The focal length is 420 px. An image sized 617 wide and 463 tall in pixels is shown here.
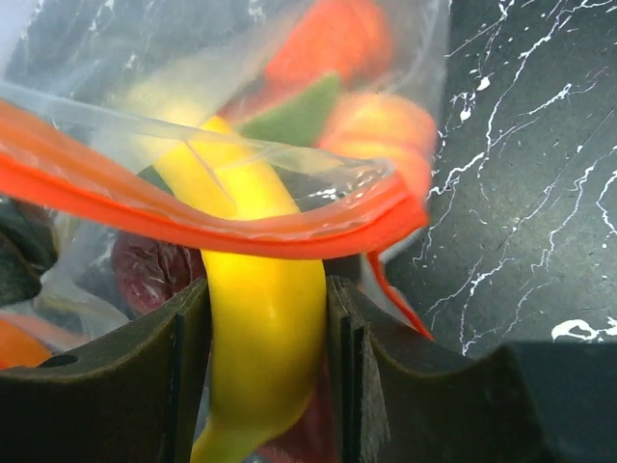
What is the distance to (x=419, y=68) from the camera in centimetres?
28.7

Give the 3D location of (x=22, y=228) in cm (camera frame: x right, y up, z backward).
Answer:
(-4.2, 0.0, -6.0)

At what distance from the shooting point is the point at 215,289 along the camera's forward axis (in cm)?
12.5

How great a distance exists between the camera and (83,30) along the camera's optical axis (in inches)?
15.90

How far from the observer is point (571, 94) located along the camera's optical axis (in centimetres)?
25.6

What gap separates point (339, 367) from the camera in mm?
116

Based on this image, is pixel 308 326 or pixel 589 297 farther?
pixel 589 297

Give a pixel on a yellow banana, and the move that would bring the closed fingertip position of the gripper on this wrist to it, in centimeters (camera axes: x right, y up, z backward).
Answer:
(263, 386), offset (0.1, -2.7, 2.6)

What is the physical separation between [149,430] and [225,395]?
1.87 inches

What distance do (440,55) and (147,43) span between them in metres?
0.26

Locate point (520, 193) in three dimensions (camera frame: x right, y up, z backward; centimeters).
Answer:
(13.1, 2.4, -26.4)

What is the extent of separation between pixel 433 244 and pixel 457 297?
0.123 feet

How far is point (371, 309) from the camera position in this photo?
0.354 feet

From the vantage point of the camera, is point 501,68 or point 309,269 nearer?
point 309,269

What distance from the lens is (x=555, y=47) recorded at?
0.26m

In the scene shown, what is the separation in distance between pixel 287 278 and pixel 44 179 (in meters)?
0.07

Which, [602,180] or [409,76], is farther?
[409,76]

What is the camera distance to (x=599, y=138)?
250mm
